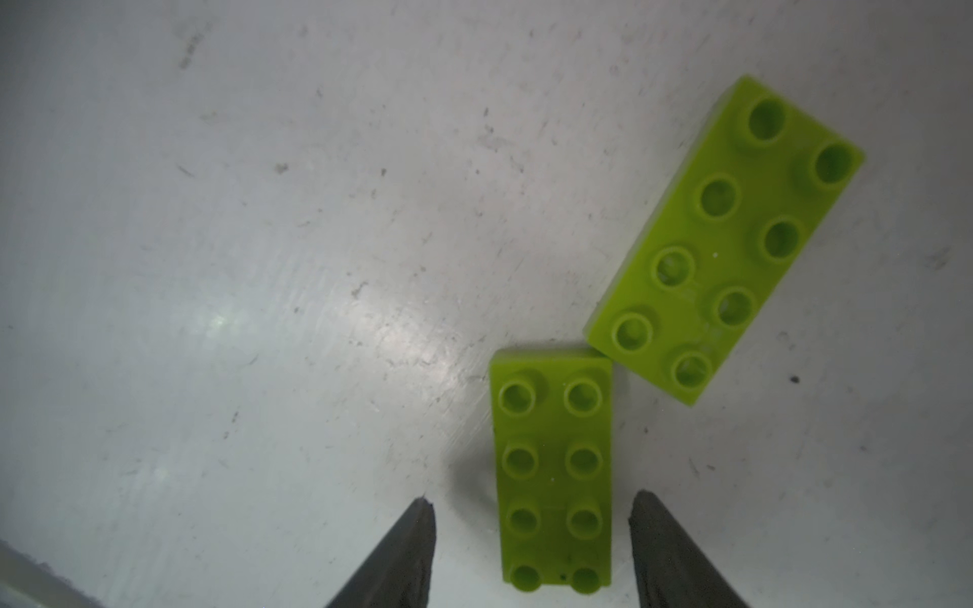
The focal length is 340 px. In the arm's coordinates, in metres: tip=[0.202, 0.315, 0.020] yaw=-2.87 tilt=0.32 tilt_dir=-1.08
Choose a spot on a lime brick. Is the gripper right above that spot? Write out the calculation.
Lime brick: at (553, 468)
Going straight down, the gripper lands at: (513, 507)
Gap right in the image ~ 0.009 m
Gap up in the image ~ 0.015 m
Image right, in the arm's axes = (cos(yaw), sin(yaw)) = (cos(-2.87), sin(-2.87)) = (-0.963, -0.268)
Image up, in the arm's axes = (-sin(yaw), cos(yaw)) = (0.268, -0.963)
Move = gap right * image right + gap up * image up = 0.009 * (-0.963, -0.268) + 0.015 * (0.268, -0.963) = (-0.005, -0.017) m
New position = tip + move = (0.202, 0.315) + (-0.005, -0.017) = (0.197, 0.298) m
Distance to move = sqrt((-0.005)**2 + (-0.017)**2) = 0.018 m
Lined up (within 0.02 m)? 0.018 < 0.02, so yes
